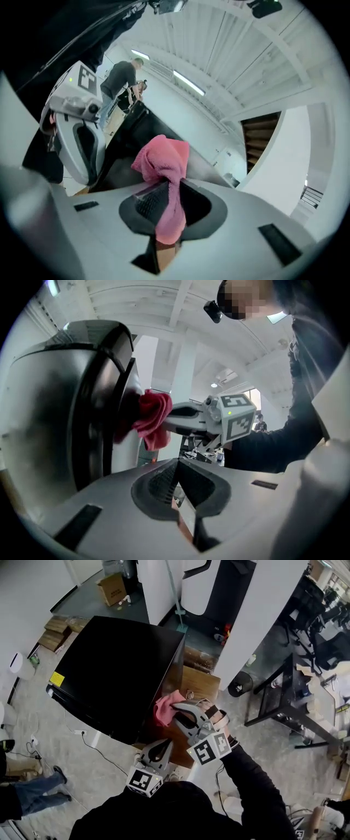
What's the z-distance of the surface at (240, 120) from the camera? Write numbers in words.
Two hundred six centimetres.
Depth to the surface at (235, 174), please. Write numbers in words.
Three hundred thirty-nine centimetres.
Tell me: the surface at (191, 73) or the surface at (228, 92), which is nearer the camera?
The surface at (228, 92).
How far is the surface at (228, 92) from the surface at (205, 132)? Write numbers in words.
One hundred ninety-seven centimetres.
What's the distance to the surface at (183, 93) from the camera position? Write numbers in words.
Three hundred twenty-two centimetres.
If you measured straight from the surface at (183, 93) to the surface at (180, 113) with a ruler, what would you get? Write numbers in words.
Eighty-eight centimetres.
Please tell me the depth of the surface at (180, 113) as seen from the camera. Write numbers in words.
Three hundred fifty-nine centimetres.
